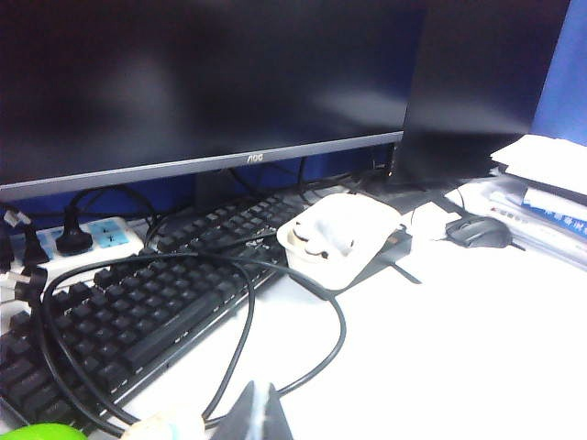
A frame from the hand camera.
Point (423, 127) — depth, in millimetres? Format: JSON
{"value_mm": 762}
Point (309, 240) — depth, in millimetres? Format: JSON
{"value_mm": 469}
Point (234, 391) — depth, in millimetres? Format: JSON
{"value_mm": 383}
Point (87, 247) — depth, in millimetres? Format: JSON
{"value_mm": 505}
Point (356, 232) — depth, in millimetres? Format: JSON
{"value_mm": 486}
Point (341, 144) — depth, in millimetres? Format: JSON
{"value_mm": 646}
